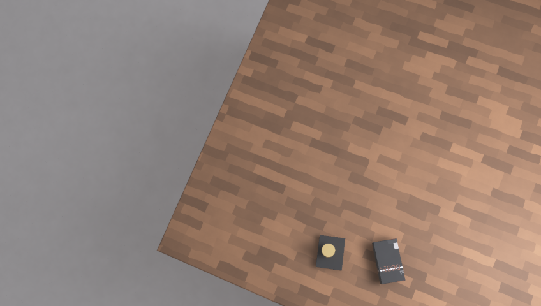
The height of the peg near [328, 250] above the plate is 30 millimetres.
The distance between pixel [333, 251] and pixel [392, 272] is 120 millimetres.
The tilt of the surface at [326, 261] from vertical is 90°.
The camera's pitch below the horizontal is 77°.
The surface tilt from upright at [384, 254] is 90°.
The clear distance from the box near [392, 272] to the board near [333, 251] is 53 millimetres.
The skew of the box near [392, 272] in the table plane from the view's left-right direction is 81°.
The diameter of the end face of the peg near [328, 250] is 26 millimetres.
